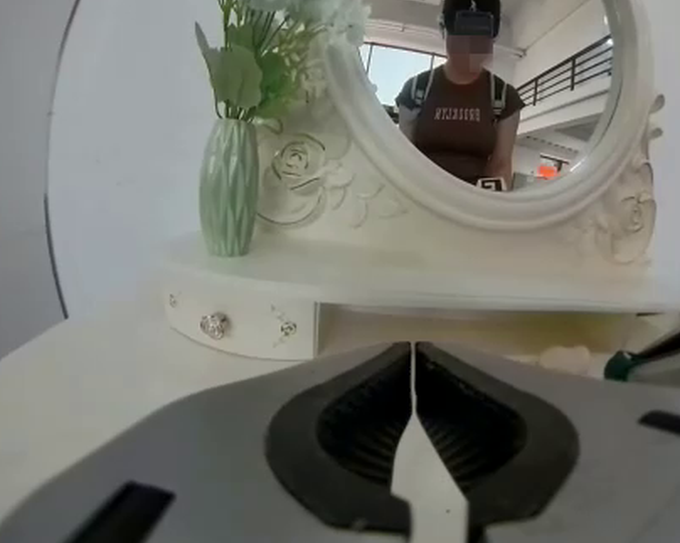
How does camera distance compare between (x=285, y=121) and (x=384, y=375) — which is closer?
(x=384, y=375)

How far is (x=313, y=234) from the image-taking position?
0.33m

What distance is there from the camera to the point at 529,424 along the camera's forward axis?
0.05 meters

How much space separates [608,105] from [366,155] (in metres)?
0.41

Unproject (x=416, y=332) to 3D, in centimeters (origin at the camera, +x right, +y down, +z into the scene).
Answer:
(9.2, 7.8, 30.9)

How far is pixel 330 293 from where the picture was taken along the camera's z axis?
0.21 metres

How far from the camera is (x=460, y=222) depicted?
28.4 cm

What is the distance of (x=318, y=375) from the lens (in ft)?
0.29

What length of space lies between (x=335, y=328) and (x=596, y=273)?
1.298ft

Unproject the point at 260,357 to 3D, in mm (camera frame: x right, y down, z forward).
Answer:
(-78, 83, 252)

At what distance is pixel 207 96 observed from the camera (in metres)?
0.32

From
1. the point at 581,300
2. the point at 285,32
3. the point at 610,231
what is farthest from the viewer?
the point at 610,231

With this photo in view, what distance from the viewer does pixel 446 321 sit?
0.33m

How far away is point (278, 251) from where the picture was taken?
27.9 centimetres

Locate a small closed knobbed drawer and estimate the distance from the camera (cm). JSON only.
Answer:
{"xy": [231, 326], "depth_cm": 24.1}

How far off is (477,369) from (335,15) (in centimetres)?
22.6

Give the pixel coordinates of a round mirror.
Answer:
(482, 54)

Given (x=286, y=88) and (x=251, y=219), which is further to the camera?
(x=251, y=219)

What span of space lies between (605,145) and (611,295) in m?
0.22
